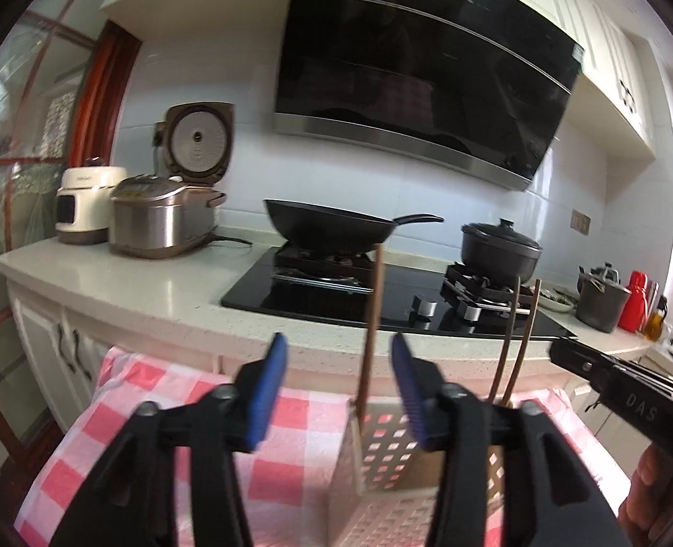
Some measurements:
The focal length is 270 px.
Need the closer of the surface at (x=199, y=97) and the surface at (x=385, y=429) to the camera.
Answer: the surface at (x=385, y=429)
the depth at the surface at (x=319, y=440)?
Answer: around 29.2 cm
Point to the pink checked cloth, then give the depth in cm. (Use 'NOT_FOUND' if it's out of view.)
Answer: (x=157, y=378), 32.0 cm
